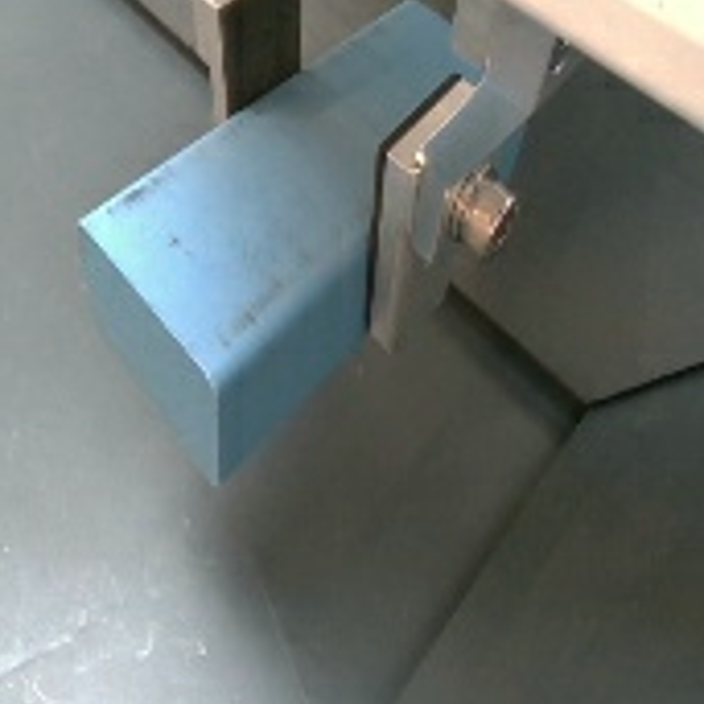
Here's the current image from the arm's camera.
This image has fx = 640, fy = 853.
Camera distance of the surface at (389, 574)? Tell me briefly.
Close to 7.3 in.
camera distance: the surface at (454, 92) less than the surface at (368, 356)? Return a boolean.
True
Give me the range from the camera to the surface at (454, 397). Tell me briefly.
It's roughly 8.4 in from the lens.
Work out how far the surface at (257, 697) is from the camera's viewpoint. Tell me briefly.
The camera is 6.5 in from the surface at (257, 697).
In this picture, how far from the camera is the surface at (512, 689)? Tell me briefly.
Approximately 5.8 in.
